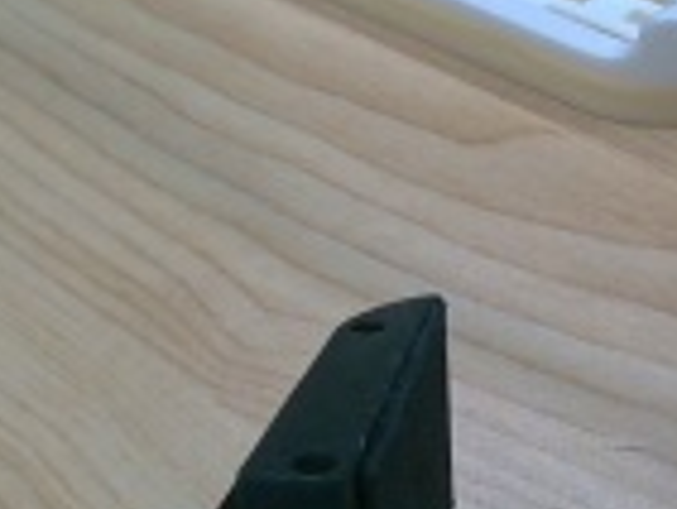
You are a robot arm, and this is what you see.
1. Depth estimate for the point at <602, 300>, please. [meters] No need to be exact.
around 0.18 m
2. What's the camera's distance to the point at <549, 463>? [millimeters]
around 157 mm
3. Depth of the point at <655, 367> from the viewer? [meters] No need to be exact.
around 0.17 m
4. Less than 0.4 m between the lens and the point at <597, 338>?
yes
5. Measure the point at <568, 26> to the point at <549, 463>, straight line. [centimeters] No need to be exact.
around 9 cm
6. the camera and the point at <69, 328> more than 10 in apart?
no
